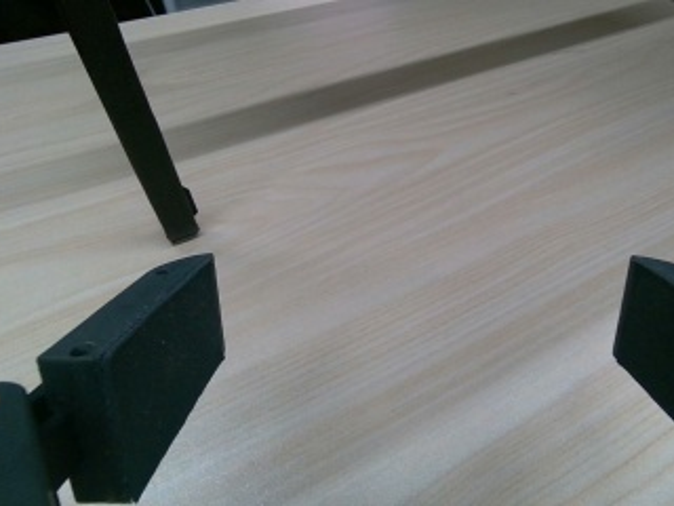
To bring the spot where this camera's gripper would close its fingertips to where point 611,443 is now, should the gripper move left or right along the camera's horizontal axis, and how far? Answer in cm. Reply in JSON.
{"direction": "right", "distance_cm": 6.2}

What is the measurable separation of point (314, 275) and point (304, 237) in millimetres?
27

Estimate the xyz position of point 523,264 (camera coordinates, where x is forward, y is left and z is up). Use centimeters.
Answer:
(19.0, -8.0, -0.5)

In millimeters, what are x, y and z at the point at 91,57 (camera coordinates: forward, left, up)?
(161, 82, 66)

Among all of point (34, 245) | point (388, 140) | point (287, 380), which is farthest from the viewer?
point (388, 140)

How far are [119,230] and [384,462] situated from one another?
0.171 m

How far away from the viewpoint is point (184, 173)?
26.7cm

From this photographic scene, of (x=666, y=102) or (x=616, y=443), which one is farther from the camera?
(x=666, y=102)

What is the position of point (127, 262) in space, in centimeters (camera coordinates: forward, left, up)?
(21.4, 9.3, -0.4)

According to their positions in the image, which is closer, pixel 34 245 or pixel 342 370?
pixel 342 370

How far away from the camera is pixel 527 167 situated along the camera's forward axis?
0.804 feet

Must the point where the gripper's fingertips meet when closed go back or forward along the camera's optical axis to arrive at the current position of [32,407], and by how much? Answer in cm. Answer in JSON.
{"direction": "back", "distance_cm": 4.6}

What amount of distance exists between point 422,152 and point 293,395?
0.546 ft

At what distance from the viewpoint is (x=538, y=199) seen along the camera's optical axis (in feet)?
0.733

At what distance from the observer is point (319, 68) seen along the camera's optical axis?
1.245 ft

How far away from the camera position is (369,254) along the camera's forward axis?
20.3 cm

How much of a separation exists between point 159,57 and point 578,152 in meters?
0.364

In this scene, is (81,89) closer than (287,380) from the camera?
No

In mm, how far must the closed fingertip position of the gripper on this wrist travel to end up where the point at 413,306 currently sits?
68

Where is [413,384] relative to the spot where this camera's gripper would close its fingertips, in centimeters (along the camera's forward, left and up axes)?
(4.0, -0.6, -3.7)

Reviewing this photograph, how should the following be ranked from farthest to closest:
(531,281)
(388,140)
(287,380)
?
(388,140)
(531,281)
(287,380)

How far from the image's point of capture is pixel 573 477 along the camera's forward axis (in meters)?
0.124

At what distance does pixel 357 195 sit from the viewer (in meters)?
0.238

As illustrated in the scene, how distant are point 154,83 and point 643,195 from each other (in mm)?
358

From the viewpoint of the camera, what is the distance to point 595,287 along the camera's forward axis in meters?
0.176

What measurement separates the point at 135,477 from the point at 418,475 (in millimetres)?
84

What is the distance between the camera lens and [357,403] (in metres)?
0.149
